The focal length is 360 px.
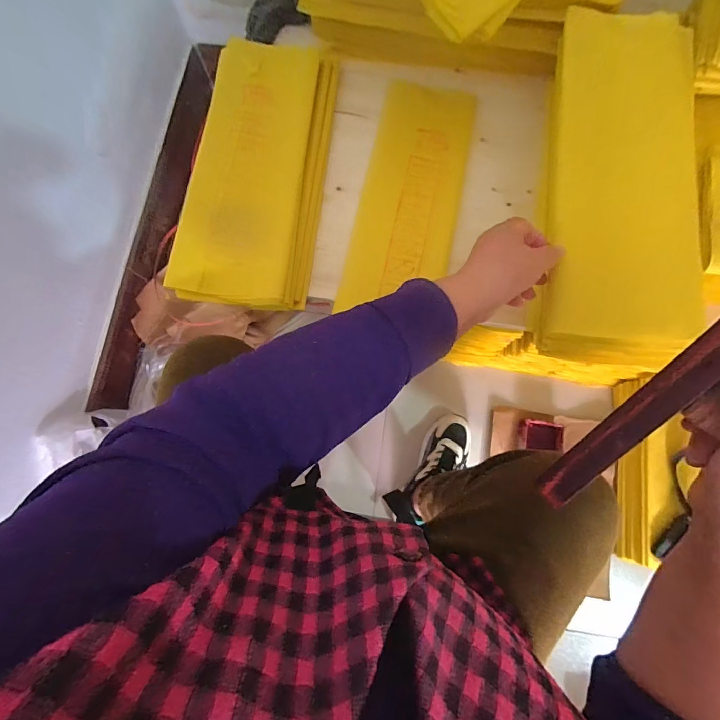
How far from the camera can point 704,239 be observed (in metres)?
0.364

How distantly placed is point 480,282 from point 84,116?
835 millimetres

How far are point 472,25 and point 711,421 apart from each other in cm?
40.9

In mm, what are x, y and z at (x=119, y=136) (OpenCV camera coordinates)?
(-503, -467, 763)

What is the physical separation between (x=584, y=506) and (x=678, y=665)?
158 millimetres

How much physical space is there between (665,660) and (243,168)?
0.600m

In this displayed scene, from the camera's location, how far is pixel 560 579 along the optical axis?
14.40 inches

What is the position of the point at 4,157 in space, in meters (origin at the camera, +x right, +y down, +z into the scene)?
(-0.534, -0.304, 0.547)

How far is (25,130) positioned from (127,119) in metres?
0.250

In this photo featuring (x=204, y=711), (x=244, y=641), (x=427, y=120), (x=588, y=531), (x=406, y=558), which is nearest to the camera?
(x=204, y=711)

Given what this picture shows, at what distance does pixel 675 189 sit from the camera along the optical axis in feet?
1.252

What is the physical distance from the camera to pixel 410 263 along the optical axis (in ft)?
1.505

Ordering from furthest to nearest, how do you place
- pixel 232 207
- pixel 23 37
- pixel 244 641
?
pixel 23 37 > pixel 232 207 > pixel 244 641

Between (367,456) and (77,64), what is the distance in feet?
3.110

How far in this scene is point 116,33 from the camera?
73.9cm

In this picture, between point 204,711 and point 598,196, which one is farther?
point 598,196

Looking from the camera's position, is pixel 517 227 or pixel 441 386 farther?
pixel 441 386

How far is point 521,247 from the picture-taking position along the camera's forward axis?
313mm

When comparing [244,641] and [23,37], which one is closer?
[244,641]

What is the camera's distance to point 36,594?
0.495 ft

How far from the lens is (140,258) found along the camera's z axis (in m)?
0.845

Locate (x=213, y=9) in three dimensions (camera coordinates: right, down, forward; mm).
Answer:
(-348, -830, 863)

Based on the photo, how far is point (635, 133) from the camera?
386 millimetres
